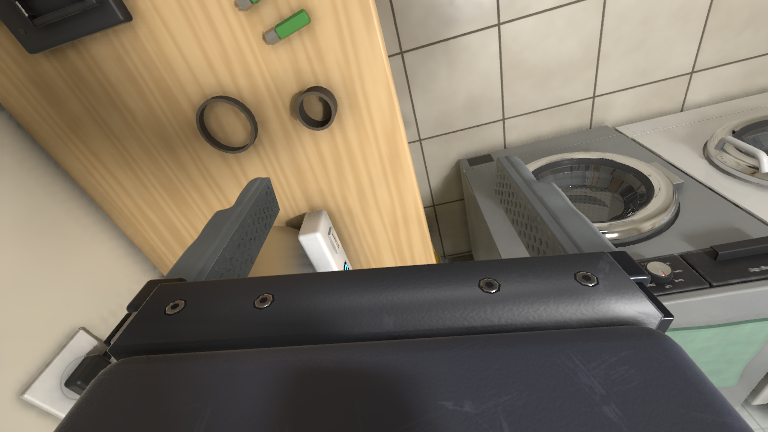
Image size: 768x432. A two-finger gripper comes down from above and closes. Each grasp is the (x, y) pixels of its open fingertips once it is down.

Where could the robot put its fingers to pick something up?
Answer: [[197, 93], [257, 151]]

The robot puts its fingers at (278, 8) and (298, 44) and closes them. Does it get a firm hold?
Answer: Yes

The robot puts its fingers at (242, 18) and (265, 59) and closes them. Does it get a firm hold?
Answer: No

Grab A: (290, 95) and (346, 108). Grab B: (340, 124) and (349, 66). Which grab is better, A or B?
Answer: A

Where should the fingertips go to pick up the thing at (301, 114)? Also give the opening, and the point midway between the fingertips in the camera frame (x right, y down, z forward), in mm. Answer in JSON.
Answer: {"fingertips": [[292, 90], [342, 120]], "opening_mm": 65, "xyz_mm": [-77, -129, 379]}

